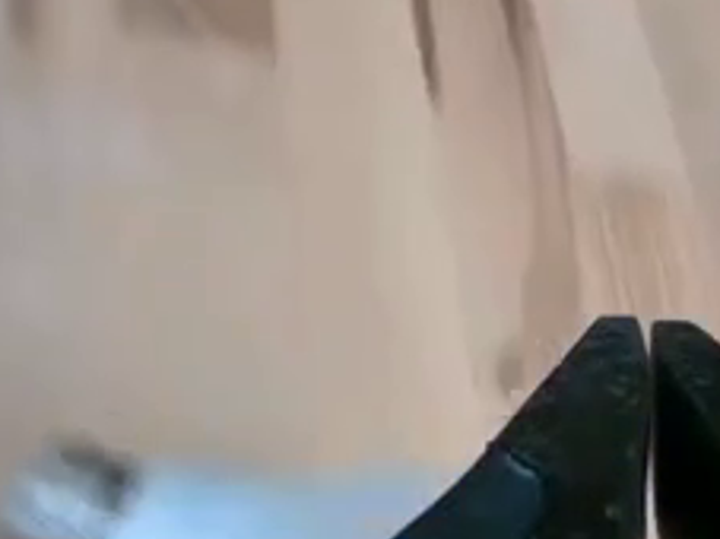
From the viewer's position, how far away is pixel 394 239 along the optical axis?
27.0 centimetres

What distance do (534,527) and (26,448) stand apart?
17.3 cm

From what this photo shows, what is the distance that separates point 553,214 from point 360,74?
6.9 centimetres

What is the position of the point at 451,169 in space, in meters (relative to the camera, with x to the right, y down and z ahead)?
(0.027, -0.028, 0.288)

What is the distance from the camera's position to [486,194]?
0.943 ft

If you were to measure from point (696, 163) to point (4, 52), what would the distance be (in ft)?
0.674

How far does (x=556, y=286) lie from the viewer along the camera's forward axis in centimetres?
27.9

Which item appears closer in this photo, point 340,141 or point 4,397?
point 4,397

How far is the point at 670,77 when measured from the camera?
340 millimetres

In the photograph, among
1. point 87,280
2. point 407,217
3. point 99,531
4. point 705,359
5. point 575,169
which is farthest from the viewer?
point 575,169

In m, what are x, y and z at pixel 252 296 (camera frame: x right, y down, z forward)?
(-0.024, 0.006, 0.249)

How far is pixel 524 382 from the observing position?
26.1cm

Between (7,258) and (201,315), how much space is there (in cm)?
4.2

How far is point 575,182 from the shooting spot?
0.301 metres

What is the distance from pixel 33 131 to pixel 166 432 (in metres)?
0.080

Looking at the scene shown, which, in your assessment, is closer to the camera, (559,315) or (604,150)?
(559,315)

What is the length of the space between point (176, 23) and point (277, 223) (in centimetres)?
6.6

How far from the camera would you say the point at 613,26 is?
1.130 ft

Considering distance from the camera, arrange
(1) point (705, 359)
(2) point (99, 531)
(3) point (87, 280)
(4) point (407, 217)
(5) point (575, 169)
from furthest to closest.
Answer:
(5) point (575, 169), (4) point (407, 217), (3) point (87, 280), (2) point (99, 531), (1) point (705, 359)

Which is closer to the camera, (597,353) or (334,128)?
(597,353)

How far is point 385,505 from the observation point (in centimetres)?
23.4

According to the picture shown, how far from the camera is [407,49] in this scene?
1.005ft

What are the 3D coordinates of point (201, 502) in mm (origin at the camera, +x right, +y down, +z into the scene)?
(-31, 47, 222)
